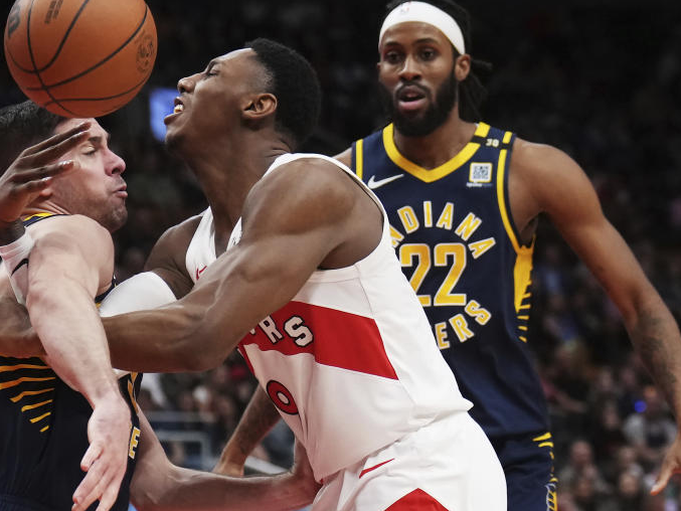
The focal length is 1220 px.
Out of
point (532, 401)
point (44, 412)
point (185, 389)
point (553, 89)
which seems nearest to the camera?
point (44, 412)

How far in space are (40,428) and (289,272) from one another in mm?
802

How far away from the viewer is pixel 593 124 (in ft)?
74.3

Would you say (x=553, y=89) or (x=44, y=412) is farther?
(x=553, y=89)

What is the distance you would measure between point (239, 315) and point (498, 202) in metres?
1.67

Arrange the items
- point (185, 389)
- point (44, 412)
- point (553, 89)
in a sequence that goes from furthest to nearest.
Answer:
1. point (553, 89)
2. point (185, 389)
3. point (44, 412)

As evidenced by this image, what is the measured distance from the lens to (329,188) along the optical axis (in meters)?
3.46

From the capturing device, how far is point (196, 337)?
324 centimetres

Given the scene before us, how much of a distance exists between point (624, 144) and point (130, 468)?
64.3 ft

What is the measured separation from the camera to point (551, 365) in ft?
52.5

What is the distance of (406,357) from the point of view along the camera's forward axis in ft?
11.5

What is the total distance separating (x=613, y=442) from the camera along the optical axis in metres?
14.5

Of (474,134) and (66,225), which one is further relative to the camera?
(474,134)

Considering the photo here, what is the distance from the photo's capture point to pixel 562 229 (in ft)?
15.4

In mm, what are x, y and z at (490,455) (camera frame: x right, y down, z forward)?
(443, 591, 3609)

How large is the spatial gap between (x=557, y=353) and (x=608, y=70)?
32.2 ft

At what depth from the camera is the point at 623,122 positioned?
23.2 m

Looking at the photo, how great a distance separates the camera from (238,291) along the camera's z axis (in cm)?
328

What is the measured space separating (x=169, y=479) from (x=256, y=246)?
1.08m

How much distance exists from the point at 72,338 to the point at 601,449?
12.2 metres

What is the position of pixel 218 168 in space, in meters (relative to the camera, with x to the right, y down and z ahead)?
(-0.39, -0.28, 3.90)

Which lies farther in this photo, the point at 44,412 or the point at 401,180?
the point at 401,180

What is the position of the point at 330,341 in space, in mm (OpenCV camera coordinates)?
(-29, 245, 3468)
